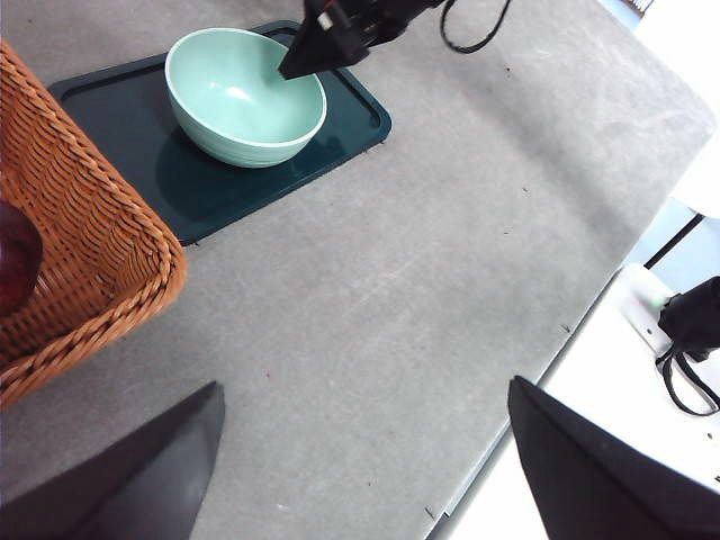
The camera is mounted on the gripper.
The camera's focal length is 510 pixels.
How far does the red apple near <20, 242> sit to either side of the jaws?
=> That's 18.0 cm to the left.
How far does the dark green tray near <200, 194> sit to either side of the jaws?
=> That's 13.0 cm to the left.
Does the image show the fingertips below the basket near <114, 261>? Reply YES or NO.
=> YES.
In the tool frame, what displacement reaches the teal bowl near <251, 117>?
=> Move the gripper 10.3 cm to the left, 4.0 cm up and 36.1 cm forward.
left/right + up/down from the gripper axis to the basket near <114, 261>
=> To center the basket near <114, 261> on the tool axis, the gripper moves 15.8 cm to the left and 3.5 cm down.
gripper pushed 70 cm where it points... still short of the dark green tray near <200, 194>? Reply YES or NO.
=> NO.
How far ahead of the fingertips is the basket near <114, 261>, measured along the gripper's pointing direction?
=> 19.4 cm more.
